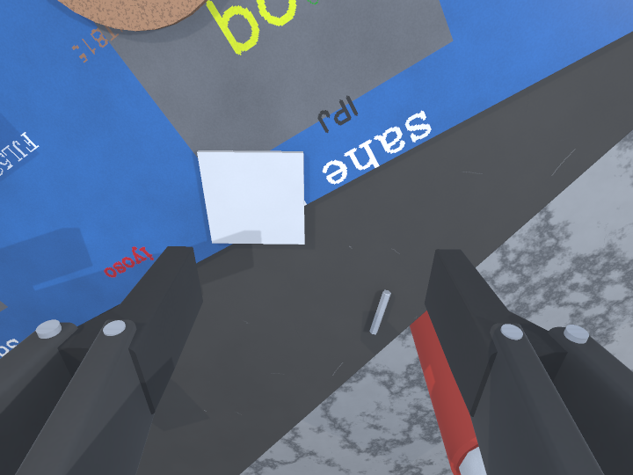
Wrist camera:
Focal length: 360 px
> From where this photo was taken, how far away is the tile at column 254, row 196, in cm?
About 18.2 cm
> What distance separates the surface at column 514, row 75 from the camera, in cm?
About 15.5 cm
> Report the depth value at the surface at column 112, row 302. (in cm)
About 22.3 cm
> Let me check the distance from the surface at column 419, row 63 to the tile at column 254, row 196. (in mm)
About 97 mm
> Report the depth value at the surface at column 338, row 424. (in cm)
About 127.5 cm
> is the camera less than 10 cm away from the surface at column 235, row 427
No
